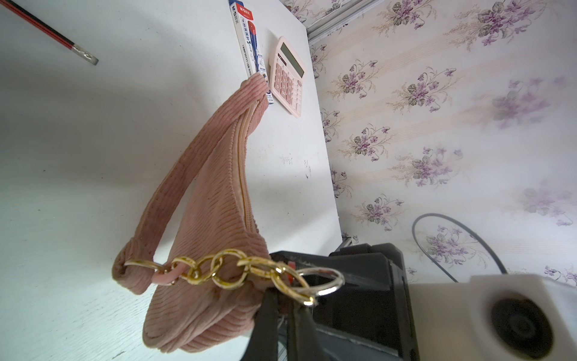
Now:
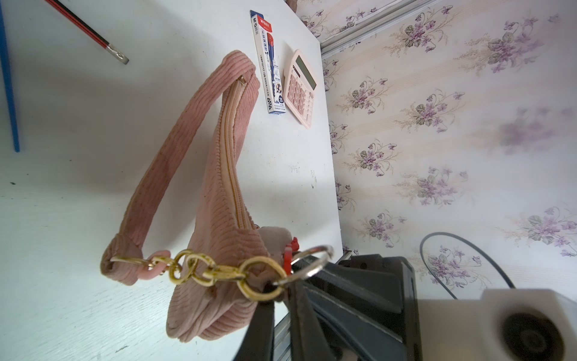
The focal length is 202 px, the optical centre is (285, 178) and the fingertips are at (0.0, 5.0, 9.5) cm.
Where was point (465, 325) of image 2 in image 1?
[453, 307]
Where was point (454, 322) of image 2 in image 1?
[442, 305]
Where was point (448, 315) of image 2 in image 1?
[438, 300]
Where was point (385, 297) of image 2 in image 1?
[374, 279]
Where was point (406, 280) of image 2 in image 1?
[394, 268]
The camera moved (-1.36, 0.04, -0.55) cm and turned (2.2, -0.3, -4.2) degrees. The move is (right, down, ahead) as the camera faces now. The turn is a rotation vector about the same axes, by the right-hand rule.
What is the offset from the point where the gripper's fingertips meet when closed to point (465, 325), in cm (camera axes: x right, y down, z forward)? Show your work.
Same point in image 1: (453, 307)
Lens distortion: small
Without the rotation = (453, 307) rotated by (-2.2, 0.3, 4.2) degrees = (449, 331)
Disparity in x = 449 − 465 = -16 px
Pixels from centre = 449 − 285 = 164 px
Depth = (focal length × move right − pixels from centre × move ahead) / disparity = (202 × (-1.36) − 164 × (-0.55)) / (-16) = (-274.72 − (-90.2)) / (-16) = -184.52 / (-16) = 11.5 cm
Right of the camera ≈ 10.3 cm
Down from the camera ≈ 7.8 cm
Offset = (right, down, depth) − fingertips = (10.3, 7.8, 11.5) − (0.0, 5.0, 9.5) = (10.3, 2.8, 2.0) cm
Would the fingertips close on that exact spot? no
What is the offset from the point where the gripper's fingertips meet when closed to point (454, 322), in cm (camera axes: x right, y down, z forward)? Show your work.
Same point in image 1: (442, 305)
Lens distortion: small
Without the rotation = (442, 305) rotated by (-2.2, 0.3, 4.2) degrees = (438, 328)
Disparity in x = 438 − 454 = -16 px
Pixels from centre = 438 − 285 = 153 px
Depth = (focal length × move right − pixels from centre × move ahead) / disparity = (202 × (-1.36) − 153 × (-0.55)) / (-16) = (-274.72 − (-84.15)) / (-16) = -190.57 / (-16) = 11.9 cm
Right of the camera ≈ 10.0 cm
Down from the camera ≈ 8.0 cm
Offset = (right, down, depth) − fingertips = (10.0, 8.0, 11.9) − (0.0, 5.0, 9.5) = (10.0, 3.0, 2.4) cm
Would the fingertips close on that exact spot? no
